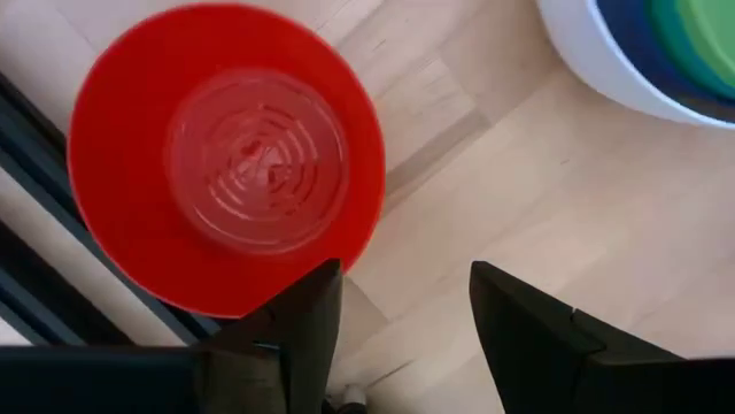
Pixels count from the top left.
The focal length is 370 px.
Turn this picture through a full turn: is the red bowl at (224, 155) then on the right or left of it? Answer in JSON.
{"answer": "left"}
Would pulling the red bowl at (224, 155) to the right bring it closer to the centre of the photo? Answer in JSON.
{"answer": "yes"}
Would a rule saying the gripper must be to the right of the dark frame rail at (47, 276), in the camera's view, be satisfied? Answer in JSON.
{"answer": "yes"}
